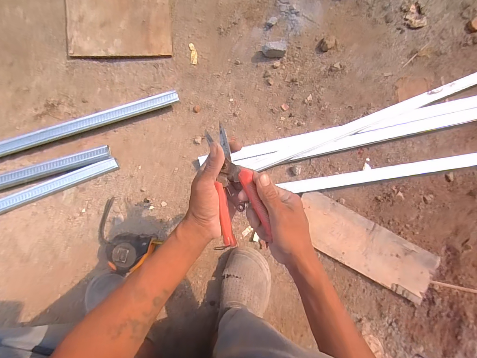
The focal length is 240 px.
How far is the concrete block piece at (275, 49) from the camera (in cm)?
58.6
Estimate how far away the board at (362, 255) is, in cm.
54.4
